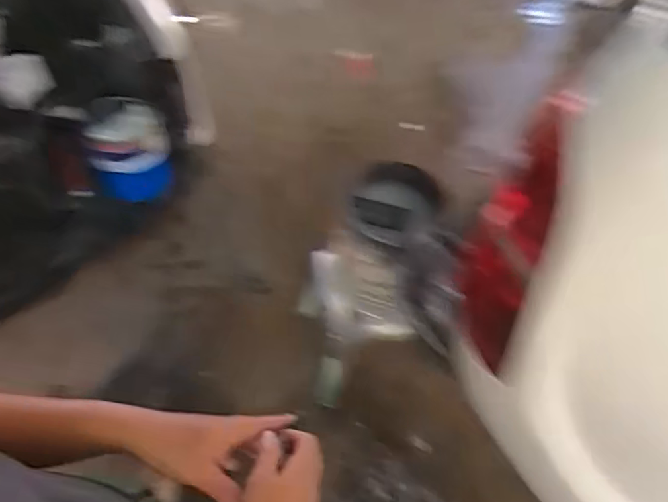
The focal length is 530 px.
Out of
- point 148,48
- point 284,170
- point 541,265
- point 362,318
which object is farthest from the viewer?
point 284,170

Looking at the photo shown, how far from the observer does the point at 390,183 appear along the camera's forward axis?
4.198 feet

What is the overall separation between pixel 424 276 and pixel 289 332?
929 millimetres

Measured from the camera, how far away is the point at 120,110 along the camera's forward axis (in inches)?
51.17

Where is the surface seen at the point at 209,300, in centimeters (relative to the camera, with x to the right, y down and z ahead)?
(-42.7, 16.9, 181.4)

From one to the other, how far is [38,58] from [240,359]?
3.370 feet

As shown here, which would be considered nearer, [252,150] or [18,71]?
[18,71]

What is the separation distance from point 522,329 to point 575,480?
22.4 cm

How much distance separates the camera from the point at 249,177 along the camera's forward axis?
201.4 centimetres

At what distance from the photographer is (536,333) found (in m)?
0.604

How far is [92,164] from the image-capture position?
127.7cm

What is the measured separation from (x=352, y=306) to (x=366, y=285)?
77 mm

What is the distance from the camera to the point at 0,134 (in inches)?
45.73

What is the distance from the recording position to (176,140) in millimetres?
1535

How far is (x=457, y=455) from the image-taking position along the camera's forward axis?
1520mm

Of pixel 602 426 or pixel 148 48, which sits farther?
pixel 148 48

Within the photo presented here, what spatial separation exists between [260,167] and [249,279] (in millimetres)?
459

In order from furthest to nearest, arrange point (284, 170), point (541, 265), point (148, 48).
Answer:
point (284, 170) > point (148, 48) > point (541, 265)

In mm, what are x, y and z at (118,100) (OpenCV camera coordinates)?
(-538, -373, 1319)

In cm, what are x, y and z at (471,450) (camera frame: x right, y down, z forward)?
(39.3, 56.6, 151.0)

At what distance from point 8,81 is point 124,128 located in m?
0.286

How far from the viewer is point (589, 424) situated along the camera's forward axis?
60.7 centimetres

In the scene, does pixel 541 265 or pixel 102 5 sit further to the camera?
pixel 102 5
